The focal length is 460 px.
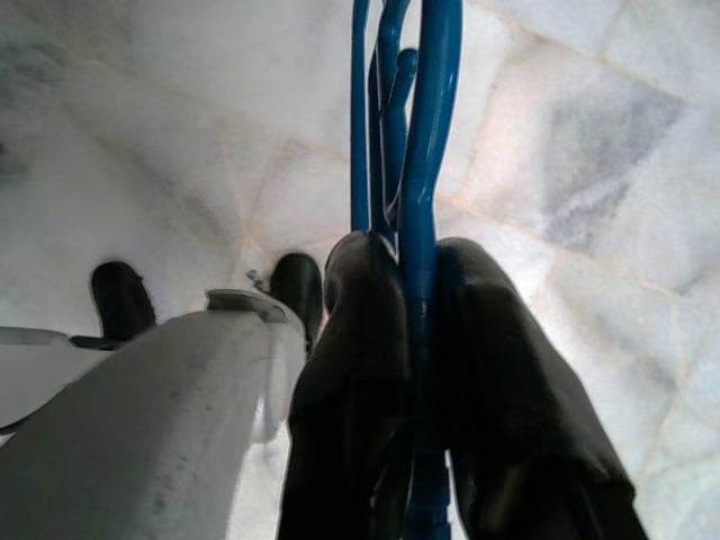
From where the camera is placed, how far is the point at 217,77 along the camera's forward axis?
597mm

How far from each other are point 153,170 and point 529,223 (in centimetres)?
53.1

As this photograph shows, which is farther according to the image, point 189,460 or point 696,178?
point 696,178

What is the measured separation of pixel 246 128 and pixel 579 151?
0.467 metres

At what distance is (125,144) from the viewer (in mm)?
607

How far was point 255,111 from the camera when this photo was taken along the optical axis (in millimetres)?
604

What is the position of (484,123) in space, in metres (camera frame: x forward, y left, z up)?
(0.630, -0.173, 0.195)

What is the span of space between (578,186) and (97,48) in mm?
682

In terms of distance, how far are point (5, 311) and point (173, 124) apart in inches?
14.24

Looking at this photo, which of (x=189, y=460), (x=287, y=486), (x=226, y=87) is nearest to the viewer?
(x=287, y=486)

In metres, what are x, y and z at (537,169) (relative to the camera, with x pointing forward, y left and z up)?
(0.642, -0.251, 0.133)

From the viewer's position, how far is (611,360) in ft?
2.242

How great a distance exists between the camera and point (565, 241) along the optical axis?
656 mm

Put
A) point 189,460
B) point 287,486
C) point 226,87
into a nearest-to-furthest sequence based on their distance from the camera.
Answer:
1. point 287,486
2. point 189,460
3. point 226,87

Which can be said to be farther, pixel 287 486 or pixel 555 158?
pixel 555 158

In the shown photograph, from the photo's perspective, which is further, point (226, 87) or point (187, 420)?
point (226, 87)

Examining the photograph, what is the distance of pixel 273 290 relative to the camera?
23.94 inches

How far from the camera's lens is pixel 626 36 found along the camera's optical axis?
0.618 meters

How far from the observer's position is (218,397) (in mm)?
173

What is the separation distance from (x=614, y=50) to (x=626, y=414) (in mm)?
538

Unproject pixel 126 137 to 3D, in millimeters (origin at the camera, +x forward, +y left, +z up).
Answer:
(606, 315, 168)

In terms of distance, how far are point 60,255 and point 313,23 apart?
18.52 inches

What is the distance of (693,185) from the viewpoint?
0.650 metres
